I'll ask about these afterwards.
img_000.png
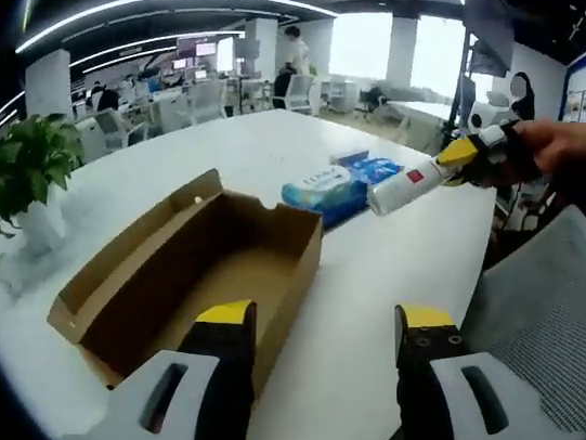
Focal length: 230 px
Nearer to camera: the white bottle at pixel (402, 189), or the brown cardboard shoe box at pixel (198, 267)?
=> white bottle
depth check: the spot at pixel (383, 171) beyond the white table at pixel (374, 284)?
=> yes
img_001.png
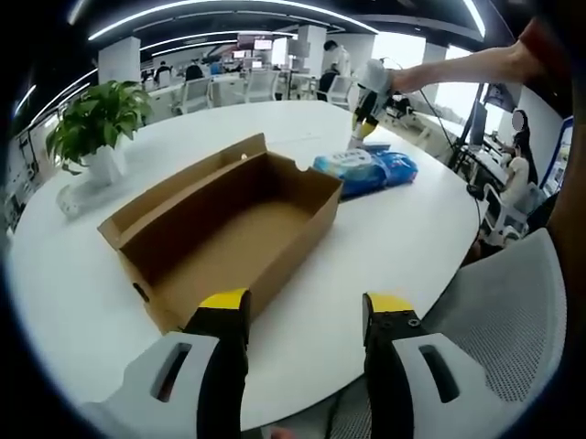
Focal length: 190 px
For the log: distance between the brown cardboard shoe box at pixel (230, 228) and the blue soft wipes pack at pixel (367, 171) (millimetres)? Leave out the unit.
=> 294
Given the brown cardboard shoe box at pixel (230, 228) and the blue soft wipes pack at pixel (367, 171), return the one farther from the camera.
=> blue soft wipes pack
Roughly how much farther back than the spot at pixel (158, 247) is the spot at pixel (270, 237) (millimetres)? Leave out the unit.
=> 91
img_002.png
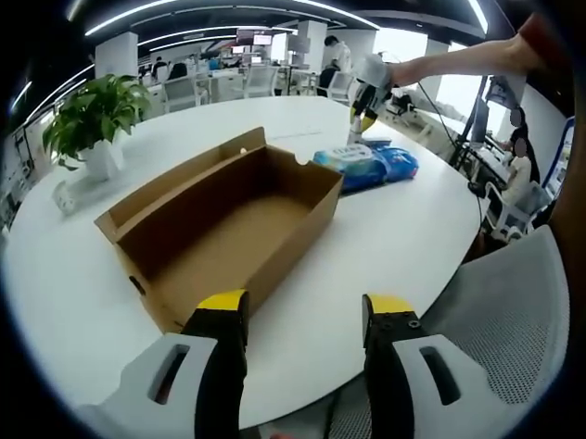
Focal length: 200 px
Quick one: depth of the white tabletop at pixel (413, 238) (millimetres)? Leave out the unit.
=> 318
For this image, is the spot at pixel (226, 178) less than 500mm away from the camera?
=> yes
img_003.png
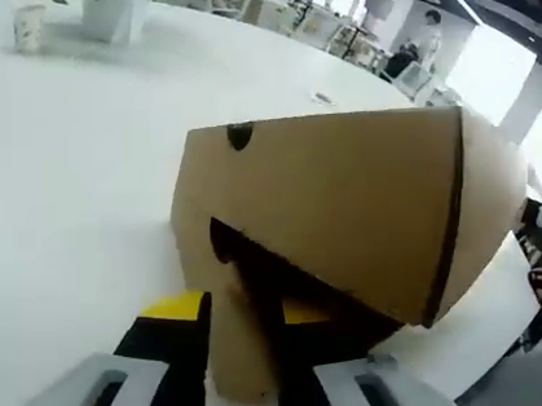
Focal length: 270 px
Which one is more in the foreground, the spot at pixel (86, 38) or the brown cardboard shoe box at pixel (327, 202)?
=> brown cardboard shoe box at pixel (327, 202)
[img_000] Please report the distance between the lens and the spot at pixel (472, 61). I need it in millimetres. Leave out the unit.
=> 1035
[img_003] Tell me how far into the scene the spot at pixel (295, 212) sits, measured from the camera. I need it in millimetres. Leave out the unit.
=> 84
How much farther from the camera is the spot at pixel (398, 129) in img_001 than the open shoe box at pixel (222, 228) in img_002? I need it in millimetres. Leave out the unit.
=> 3285
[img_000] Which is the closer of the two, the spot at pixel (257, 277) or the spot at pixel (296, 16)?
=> spot at pixel (257, 277)
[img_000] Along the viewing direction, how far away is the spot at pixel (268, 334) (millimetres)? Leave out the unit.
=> 174
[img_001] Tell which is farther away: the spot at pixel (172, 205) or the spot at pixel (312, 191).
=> spot at pixel (312, 191)
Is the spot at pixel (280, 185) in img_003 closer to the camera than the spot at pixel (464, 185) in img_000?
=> yes
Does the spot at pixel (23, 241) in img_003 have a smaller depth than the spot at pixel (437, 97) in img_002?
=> yes
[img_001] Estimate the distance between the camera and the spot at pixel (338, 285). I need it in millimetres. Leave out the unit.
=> 254
